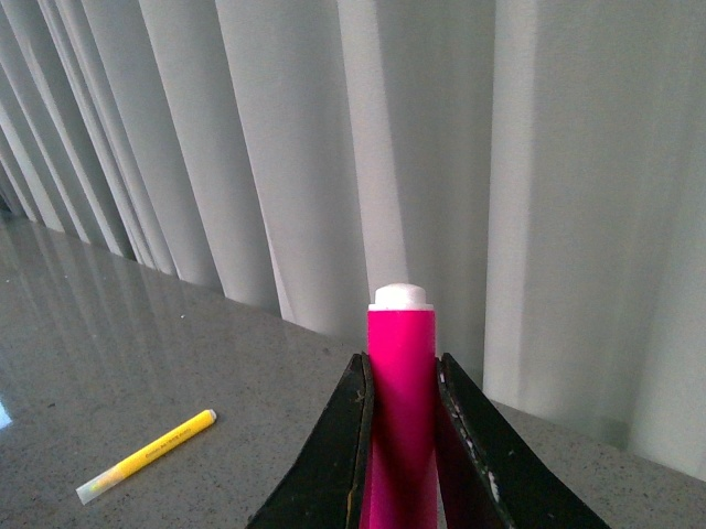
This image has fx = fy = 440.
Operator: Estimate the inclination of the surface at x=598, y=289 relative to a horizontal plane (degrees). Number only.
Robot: 88
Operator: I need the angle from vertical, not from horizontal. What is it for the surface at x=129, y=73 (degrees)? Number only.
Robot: 4
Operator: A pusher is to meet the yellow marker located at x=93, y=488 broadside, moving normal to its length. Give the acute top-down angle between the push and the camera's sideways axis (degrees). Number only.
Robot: 49
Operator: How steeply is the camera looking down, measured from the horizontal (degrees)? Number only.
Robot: 25
